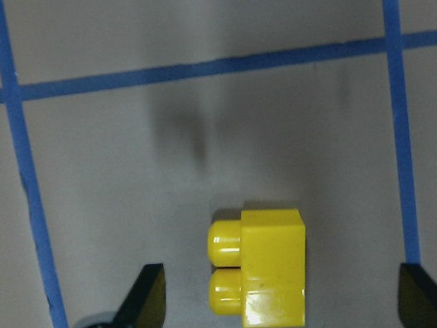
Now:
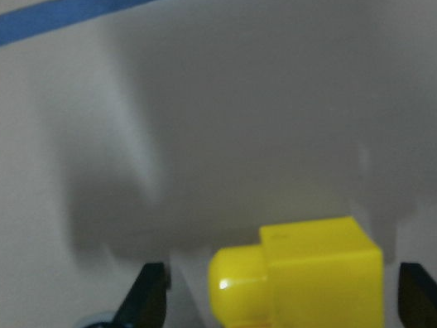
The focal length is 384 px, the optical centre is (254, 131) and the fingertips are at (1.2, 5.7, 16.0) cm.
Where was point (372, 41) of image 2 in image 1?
[337, 115]
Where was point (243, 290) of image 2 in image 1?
[227, 244]
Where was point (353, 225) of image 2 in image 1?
[296, 213]
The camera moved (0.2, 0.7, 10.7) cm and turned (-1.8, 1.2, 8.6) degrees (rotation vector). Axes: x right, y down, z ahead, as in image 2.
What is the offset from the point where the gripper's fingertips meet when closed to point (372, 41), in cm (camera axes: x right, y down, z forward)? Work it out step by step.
Same point in image 1: (337, 115)
Lens distortion: small
Corrected for the turn = (337, 115) rotated by (1.8, -1.2, -8.6) degrees = (325, 91)
Parallax in y = 91 − 41 = 50 px
Pixels from centre = 91 − 131 = -40 px
Depth = (focal length × move down − pixels from centre × move ahead) ÷ parallax = (384 × 0.7 − (-40) × 10.7) ÷ 50 = (268.8 − (-428)) ÷ 50 = 696.8 ÷ 50 = 13.9 cm
Right of the camera = (x − centre x) × depth ÷ focal length = (372 − 254) × 13.9 ÷ 384 = 4.3 cm
Down from the camera = (y − centre y) × depth ÷ focal length = (41 − 131) × 13.9 ÷ 384 = -3.3 cm
From the fingertips = (right, down, depth) − fingertips = (4.3, -3.3, 13.9) − (1.2, 5.7, 16.0) = (3.1, -9.0, -2.1) cm
Between the fingers? no
